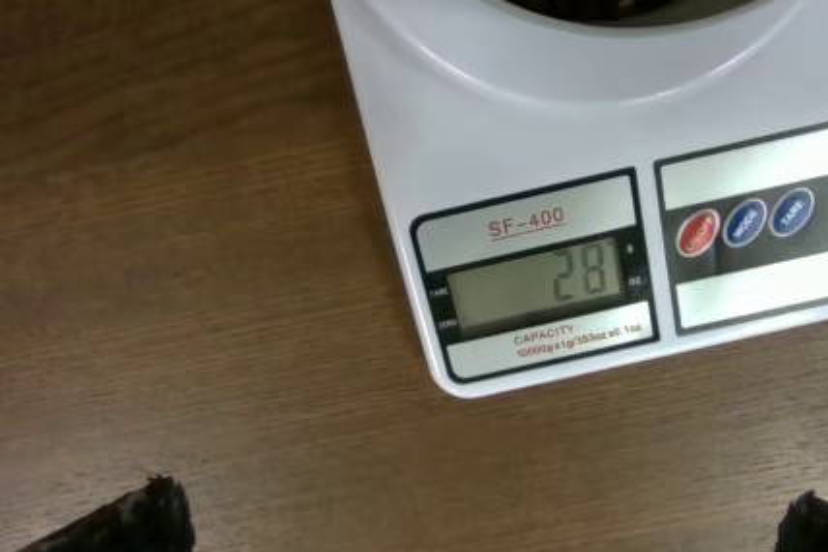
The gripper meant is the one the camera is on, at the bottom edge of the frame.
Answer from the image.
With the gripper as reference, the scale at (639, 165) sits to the right.
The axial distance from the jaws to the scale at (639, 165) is 11 centimeters.
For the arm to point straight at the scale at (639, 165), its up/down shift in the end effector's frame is 3 centimeters up.
